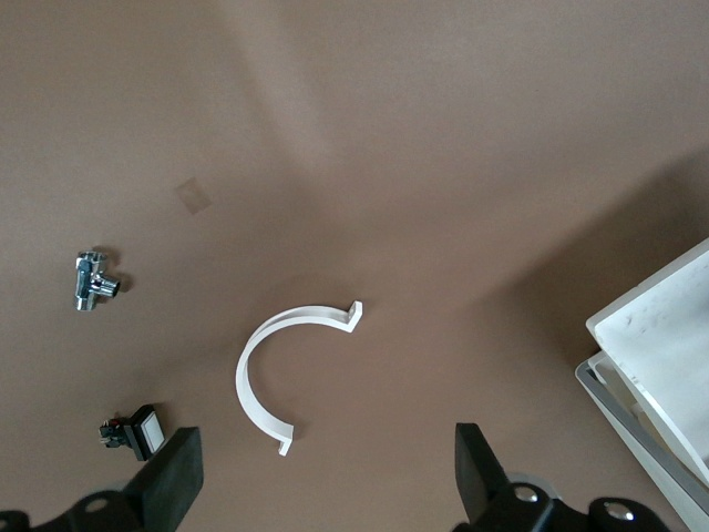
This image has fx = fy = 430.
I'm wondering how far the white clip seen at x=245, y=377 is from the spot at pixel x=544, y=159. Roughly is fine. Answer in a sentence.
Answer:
The distance of the spot at pixel x=544, y=159 from the white clip seen at x=245, y=377 is about 38 centimetres.
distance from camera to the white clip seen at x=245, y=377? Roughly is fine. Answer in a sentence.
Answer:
The white clip seen at x=245, y=377 lies at roughly 47 centimetres from the camera.
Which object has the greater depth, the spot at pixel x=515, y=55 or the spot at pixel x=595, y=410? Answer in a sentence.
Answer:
Of the spot at pixel x=515, y=55 and the spot at pixel x=595, y=410, the more distant from the viewpoint is the spot at pixel x=595, y=410.
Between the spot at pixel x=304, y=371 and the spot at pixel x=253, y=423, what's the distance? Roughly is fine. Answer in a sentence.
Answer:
The distance from the spot at pixel x=304, y=371 to the spot at pixel x=253, y=423 is 9 centimetres.
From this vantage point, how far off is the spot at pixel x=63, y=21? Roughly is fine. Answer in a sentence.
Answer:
The camera sees the spot at pixel x=63, y=21 at a depth of 35 centimetres.
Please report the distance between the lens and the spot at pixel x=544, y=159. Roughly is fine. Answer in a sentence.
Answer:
The spot at pixel x=544, y=159 sits 41 centimetres from the camera.
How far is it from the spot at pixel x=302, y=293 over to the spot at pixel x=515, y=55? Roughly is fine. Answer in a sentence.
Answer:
The straight-line distance between the spot at pixel x=302, y=293 and the spot at pixel x=515, y=55 is 30 centimetres.
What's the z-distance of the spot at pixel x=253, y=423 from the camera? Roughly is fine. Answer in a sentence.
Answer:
The range from the camera to the spot at pixel x=253, y=423 is 49 centimetres.
